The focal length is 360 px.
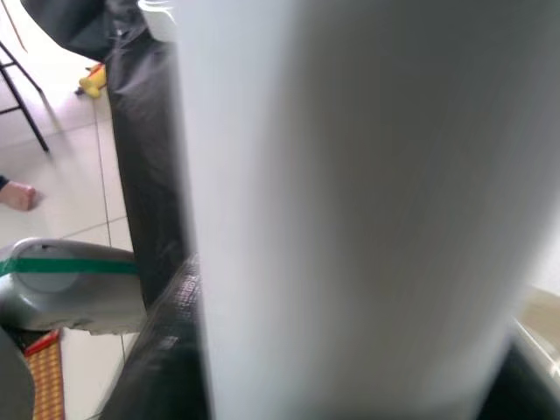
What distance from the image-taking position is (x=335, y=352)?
6.1cm

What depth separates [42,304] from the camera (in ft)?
0.995

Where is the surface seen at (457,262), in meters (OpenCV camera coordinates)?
(0.027, 0.009, 0.053)

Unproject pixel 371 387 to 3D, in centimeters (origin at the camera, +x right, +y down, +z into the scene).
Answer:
(1.7, 3.3, 6.4)

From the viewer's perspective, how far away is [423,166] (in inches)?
1.91

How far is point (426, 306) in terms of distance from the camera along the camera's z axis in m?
0.055

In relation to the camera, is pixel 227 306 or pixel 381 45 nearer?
pixel 381 45

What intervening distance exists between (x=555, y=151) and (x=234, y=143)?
46mm

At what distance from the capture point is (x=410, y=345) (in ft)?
0.193

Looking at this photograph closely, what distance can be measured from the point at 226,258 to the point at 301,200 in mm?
19

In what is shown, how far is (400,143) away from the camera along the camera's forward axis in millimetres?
48

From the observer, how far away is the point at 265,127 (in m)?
0.052

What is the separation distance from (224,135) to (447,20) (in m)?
0.034

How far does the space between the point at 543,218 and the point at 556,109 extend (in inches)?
0.66

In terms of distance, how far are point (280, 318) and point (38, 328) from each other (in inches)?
13.64

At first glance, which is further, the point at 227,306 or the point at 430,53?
the point at 227,306

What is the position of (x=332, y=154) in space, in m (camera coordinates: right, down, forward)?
(0.007, -0.007, 0.050)

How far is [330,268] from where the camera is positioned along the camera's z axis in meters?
0.055

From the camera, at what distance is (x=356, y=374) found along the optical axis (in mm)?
63
